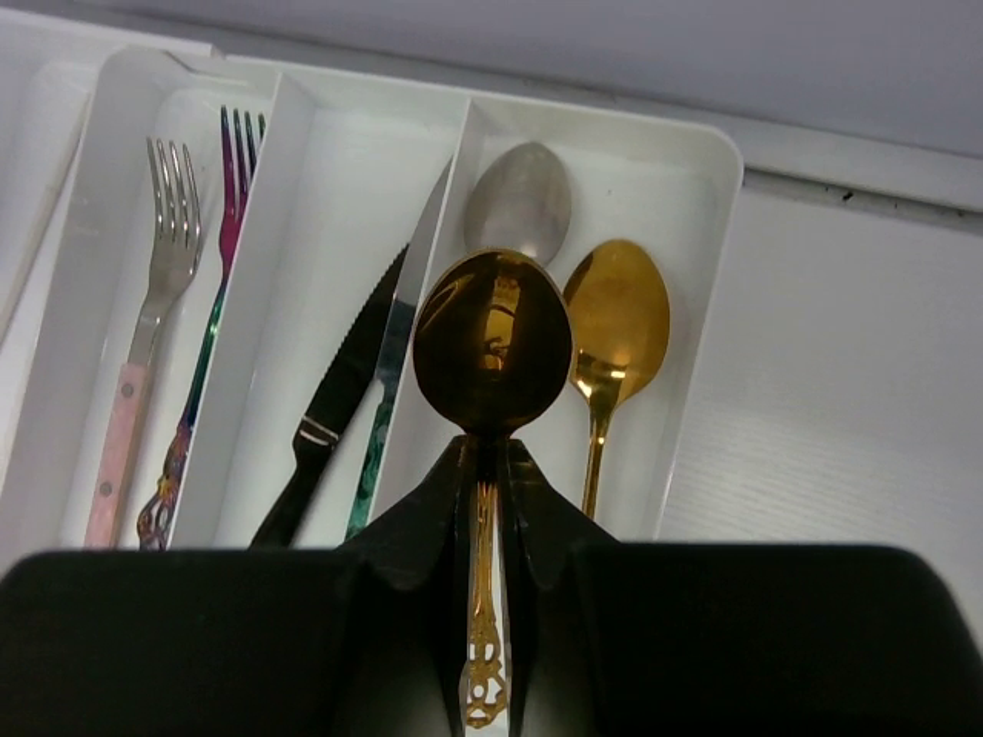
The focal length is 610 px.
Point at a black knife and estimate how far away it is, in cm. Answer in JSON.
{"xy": [343, 387], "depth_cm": 25.8}
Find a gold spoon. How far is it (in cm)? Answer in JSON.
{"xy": [616, 295], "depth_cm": 23.2}
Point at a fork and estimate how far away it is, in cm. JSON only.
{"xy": [175, 257], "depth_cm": 27.6}
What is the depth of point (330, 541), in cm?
8.3
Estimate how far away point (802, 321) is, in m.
0.235
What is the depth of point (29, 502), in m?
0.267
